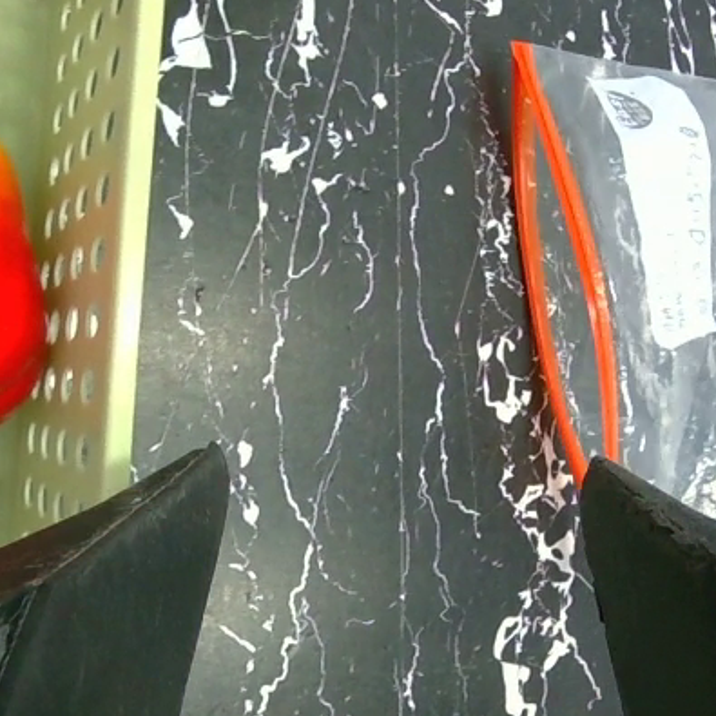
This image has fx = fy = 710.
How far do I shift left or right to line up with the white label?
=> Right: 118 millimetres
